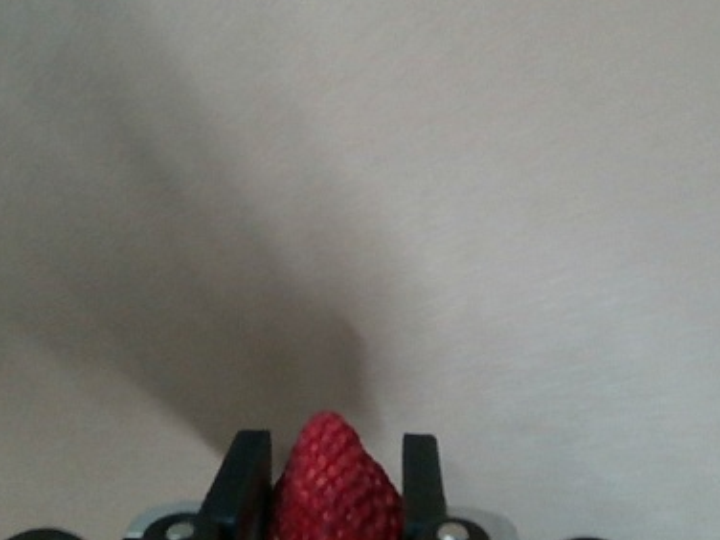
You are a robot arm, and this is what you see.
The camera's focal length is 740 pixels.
Report the depth value at point column 102, row 12.
=> That's 15.6 cm.
How much is the distance from point column 29, row 449 to point column 102, row 12?
=> It comes to 10.1 cm.
I'm wondering how far point column 473, row 491 is from point column 194, row 473.
=> Close to 6.9 cm.
Depth reading at point column 194, row 473?
=> About 18.1 cm.
Which of point column 473, row 491 or point column 77, row 58 is the shorter distance from the camera?
=> The nearer one is point column 77, row 58.
